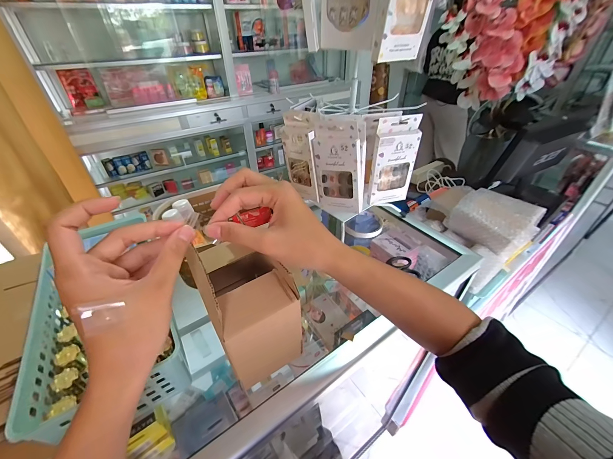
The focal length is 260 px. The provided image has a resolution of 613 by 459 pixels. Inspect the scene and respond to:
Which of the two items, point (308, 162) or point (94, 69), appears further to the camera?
point (94, 69)

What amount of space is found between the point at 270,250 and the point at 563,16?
1.095 meters

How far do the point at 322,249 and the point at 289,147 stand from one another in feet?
0.846

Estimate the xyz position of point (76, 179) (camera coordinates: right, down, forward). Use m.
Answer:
(-0.981, -0.211, 1.123)

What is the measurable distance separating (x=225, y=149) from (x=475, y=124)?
1.398 meters

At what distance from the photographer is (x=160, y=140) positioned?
1.523 meters

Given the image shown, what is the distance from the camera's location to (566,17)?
0.744m

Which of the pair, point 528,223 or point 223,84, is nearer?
point 528,223

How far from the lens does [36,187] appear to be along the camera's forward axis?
0.785 metres

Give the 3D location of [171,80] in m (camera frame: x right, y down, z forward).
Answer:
(-0.777, -0.860, 1.522)

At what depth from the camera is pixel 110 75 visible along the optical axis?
1504 millimetres

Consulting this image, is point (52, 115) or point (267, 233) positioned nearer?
point (267, 233)

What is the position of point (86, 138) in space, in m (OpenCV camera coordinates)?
(-1.136, -0.470, 1.359)

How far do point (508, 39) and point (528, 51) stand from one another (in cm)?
7.7

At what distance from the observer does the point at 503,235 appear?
1.988 ft

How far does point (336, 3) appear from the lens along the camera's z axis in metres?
0.325

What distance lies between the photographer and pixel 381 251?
57.7cm

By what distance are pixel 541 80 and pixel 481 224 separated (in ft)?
2.096

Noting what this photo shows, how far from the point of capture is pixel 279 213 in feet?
0.756

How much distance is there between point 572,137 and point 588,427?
3.208 ft

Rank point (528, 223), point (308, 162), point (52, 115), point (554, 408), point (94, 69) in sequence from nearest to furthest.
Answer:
point (554, 408) < point (308, 162) < point (528, 223) < point (52, 115) < point (94, 69)

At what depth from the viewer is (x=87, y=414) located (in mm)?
172

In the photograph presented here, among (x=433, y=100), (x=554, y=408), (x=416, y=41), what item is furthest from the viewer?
(x=433, y=100)
